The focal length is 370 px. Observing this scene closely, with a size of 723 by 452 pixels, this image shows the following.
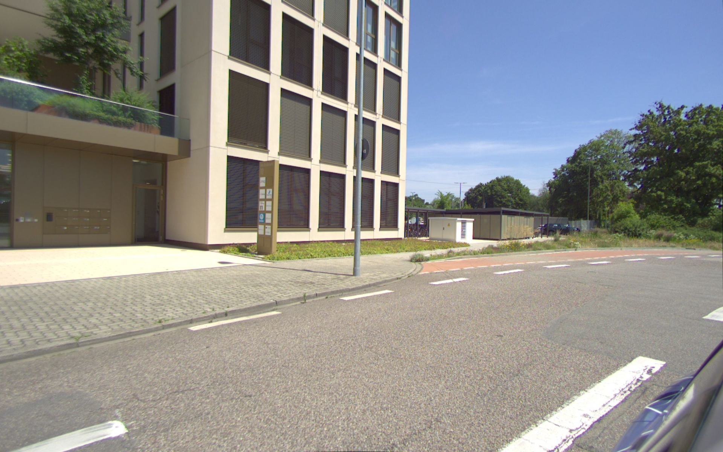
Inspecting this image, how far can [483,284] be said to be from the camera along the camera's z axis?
30.5 ft

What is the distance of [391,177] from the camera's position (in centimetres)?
2472

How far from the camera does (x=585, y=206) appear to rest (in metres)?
63.5

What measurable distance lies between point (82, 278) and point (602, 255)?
19.6 meters

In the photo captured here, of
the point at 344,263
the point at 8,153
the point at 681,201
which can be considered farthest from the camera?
the point at 681,201

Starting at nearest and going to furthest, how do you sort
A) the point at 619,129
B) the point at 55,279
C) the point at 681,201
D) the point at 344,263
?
the point at 55,279, the point at 344,263, the point at 681,201, the point at 619,129

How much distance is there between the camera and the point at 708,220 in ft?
112

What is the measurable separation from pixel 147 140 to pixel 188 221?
355cm

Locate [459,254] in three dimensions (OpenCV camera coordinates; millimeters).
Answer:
(4618, 1416, 16745)

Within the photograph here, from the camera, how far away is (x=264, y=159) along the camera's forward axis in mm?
14412

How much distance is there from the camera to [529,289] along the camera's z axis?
27.9 feet

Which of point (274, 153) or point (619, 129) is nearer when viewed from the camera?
point (274, 153)

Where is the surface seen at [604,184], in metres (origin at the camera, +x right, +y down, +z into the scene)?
(36.53, -5.36, 55.18)

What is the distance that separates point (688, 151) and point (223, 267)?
154 ft

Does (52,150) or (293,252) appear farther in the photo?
(52,150)

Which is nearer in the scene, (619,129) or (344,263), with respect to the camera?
(344,263)

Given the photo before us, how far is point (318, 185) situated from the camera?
19695 millimetres

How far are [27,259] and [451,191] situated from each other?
54022 millimetres

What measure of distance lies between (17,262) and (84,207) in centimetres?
589

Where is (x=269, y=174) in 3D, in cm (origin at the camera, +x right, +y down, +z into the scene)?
(-330, -173, 1420)

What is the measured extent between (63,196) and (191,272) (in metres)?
9.26

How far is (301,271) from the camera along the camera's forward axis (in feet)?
34.2

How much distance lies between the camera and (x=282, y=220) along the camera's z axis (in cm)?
1822
